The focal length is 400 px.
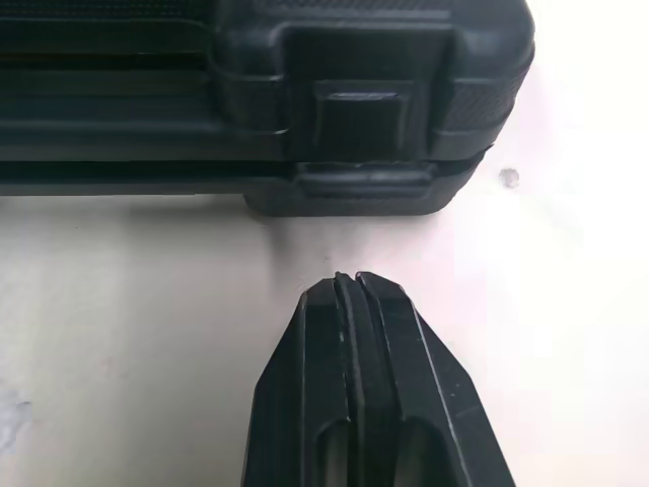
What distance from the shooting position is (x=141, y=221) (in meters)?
0.119

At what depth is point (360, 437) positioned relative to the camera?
0.056m

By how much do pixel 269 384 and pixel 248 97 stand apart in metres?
0.048

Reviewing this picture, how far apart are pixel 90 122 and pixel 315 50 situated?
0.048 meters

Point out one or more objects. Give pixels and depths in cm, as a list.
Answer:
- case latch (370, 123): 7.7 cm

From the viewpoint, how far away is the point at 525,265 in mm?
117

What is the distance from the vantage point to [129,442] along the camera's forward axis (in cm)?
9.8

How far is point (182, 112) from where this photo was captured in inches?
3.05

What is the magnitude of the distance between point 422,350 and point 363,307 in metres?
0.013

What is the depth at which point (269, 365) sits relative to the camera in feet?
0.210

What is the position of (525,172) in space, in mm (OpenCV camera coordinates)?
(66, -24, 131)

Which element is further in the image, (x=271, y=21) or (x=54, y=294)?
(x=54, y=294)

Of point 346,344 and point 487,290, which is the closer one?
point 346,344

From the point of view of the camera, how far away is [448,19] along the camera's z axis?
0.211 ft

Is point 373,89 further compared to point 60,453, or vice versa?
point 60,453

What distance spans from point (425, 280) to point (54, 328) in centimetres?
10.4

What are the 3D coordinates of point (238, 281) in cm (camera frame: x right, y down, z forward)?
(-2.4, 1.0, 11.4)

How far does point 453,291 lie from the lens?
0.113 m
